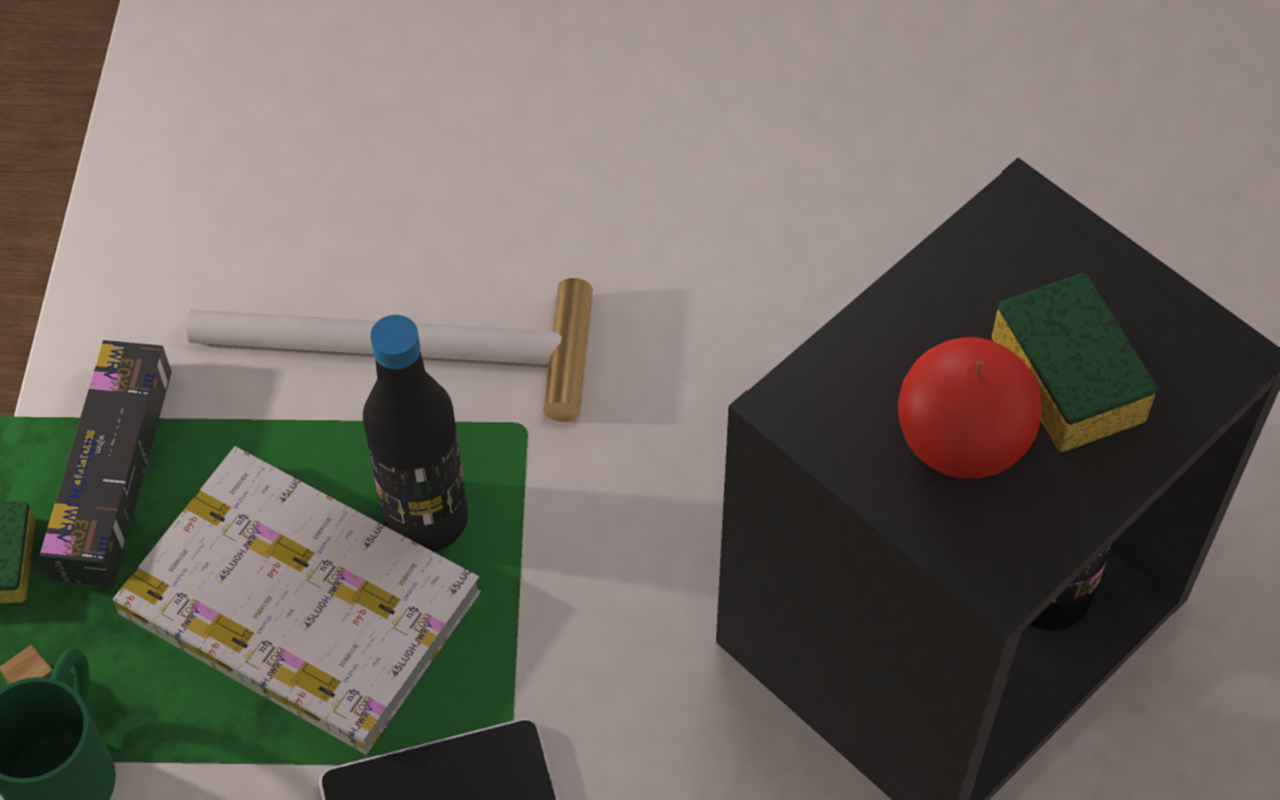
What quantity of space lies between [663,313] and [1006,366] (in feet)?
1.67

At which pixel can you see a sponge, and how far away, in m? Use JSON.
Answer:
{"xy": [1076, 361], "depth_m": 1.256}

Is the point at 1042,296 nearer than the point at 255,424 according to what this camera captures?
Yes

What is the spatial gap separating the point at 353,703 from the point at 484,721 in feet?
0.29

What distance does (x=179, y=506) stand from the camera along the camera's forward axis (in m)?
1.60

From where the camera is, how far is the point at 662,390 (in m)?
1.65

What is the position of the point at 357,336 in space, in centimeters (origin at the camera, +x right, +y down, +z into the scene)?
(-20.8, -4.7, 165.1)

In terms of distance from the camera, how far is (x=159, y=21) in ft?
6.06

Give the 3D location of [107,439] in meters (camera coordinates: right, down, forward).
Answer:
(-0.377, 0.028, 1.588)

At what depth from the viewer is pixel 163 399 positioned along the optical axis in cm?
164.6

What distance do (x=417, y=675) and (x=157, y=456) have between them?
0.26 meters

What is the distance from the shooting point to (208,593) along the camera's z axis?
153.8 centimetres

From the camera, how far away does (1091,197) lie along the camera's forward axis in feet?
5.73

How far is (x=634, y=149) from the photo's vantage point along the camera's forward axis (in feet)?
5.82

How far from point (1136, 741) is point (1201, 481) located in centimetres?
19.5

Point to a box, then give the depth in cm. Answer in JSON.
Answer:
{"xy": [106, 464], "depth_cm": 157.7}

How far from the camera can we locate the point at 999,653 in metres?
1.22

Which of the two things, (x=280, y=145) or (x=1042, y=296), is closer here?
(x=1042, y=296)
